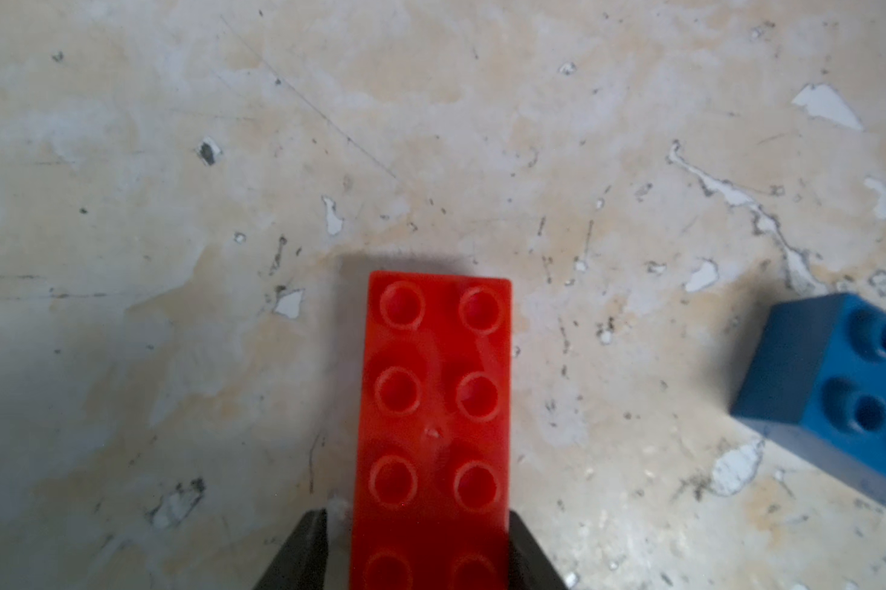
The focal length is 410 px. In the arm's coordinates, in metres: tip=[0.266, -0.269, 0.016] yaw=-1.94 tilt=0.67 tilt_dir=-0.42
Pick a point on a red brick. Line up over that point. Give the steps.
Red brick: at (433, 438)
Where the gripper would land: (416, 530)
Offset right in the picture ≈ 0.003 m
Offset up in the picture ≈ 0.020 m
Picture right, in the arm's axes = (cos(yaw), sin(yaw)) = (cos(-1.94), sin(-1.94)) = (-0.361, -0.933)
Picture up, in the arm's axes = (-sin(yaw), cos(yaw)) = (0.933, -0.361)
Move = offset right × picture right + offset up × picture up = 0.003 × (-0.361, -0.933) + 0.020 × (0.933, -0.361) = (0.018, -0.010) m
New position = tip + move = (0.266, -0.269) + (0.018, -0.010) = (0.284, -0.279) m
Length of the move = √(0.018² + (-0.010)²) = 0.021 m
Lined up before the move (within 0.02 m)? 0.021 ≥ 0.02, so no
